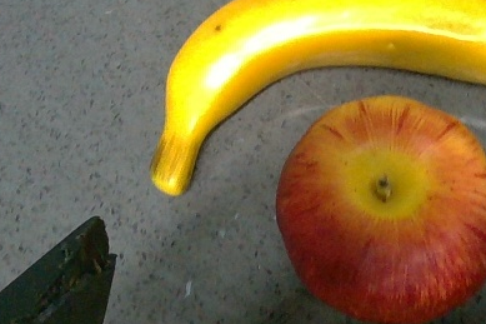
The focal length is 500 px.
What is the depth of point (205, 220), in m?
0.207
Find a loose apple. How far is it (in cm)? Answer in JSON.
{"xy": [389, 210], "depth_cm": 13.8}
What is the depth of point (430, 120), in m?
0.145
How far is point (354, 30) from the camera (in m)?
0.203
